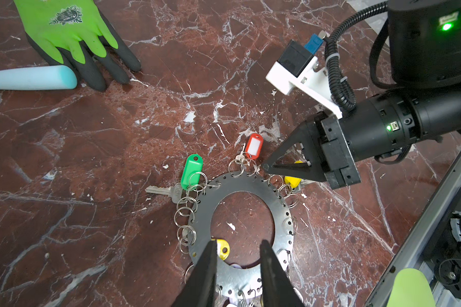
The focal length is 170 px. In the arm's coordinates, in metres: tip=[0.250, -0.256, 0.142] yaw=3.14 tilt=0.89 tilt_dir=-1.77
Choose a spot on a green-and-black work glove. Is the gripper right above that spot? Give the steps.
Green-and-black work glove: at (69, 31)
Going straight down, the gripper lands at: (212, 241)
Error right in the picture ≈ -0.214 m
Error up in the picture ≈ 0.254 m
Picture right, in the arm's axes = (cos(yaw), sin(yaw)) = (cos(3.14), sin(3.14)) = (-1.000, 0.002)
Picture up, in the arm's axes = (-sin(yaw), cos(yaw)) = (-0.002, -1.000)
Move = error right * picture right + error up * picture up = -0.214 * (-1.000, 0.002) + 0.254 * (-0.002, -1.000) = (0.213, -0.254) m
New position = tip + move = (0.250, -0.256) + (0.213, -0.254) = (0.463, -0.510) m
Distance to move = sqrt(0.213^2 + (-0.254)^2) = 0.331 m
Lined up (within 0.02 m)? 0.331 >= 0.02, so no
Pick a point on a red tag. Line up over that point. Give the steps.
Red tag: at (255, 143)
Going straight down, the gripper lands at: (212, 241)
Error right in the picture ≈ 0.057 m
Error up in the picture ≈ 0.124 m
Picture right, in the arm's axes = (cos(yaw), sin(yaw)) = (cos(3.14), sin(3.14)) = (-1.000, 0.002)
Picture up, in the arm's axes = (-sin(yaw), cos(yaw)) = (-0.002, -1.000)
Move = error right * picture right + error up * picture up = 0.057 * (-1.000, 0.002) + 0.124 * (-0.002, -1.000) = (-0.057, -0.124) m
New position = tip + move = (0.250, -0.256) + (-0.057, -0.124) = (0.193, -0.380) m
Distance to move = sqrt((-0.057)^2 + (-0.124)^2) = 0.136 m
Lined up before the move (within 0.02 m)? 0.136 >= 0.02, so no
